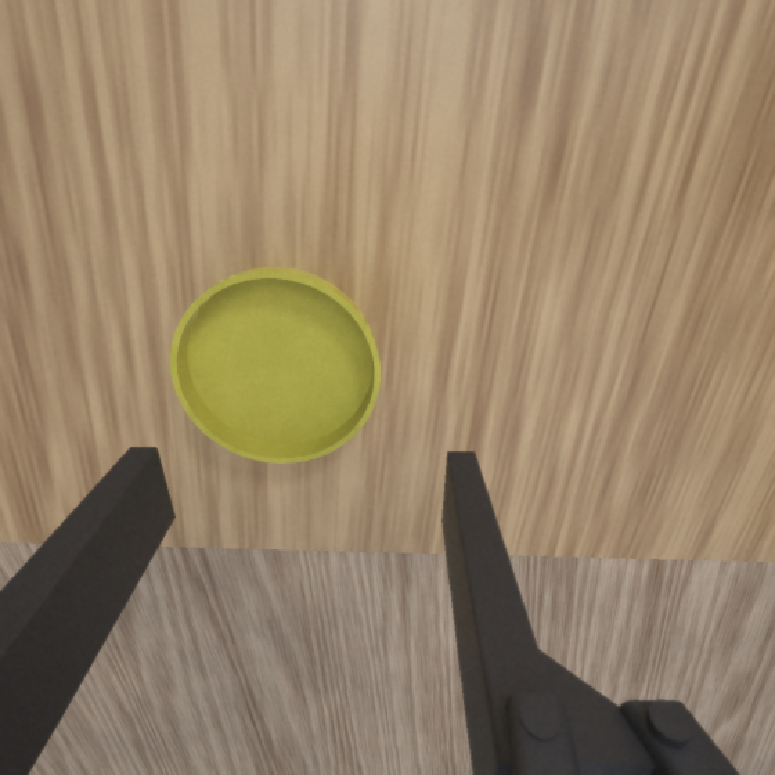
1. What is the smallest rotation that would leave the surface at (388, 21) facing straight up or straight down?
0 deg
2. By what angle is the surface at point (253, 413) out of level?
0 deg
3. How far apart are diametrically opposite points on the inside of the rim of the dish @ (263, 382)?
0.059 m
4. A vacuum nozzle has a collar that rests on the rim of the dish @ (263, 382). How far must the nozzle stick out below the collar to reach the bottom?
0.009 m
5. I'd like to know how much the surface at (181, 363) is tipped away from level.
83 deg
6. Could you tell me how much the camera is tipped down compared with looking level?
66 deg
